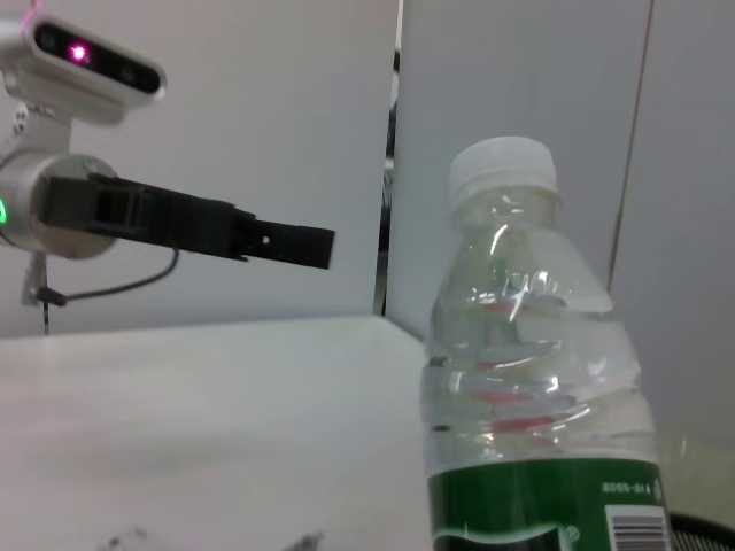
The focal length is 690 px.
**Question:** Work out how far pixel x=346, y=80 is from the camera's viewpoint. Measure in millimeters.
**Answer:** 852 millimeters.

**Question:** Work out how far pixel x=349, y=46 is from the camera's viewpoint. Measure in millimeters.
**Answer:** 842 millimeters.

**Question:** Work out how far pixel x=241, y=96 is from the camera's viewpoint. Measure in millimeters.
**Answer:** 808 millimeters.

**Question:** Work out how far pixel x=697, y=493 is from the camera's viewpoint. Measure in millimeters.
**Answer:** 476 millimeters.

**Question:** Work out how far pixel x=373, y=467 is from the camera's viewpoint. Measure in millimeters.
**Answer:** 541 millimeters.

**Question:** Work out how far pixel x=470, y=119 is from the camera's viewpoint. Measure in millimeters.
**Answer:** 748 millimeters.

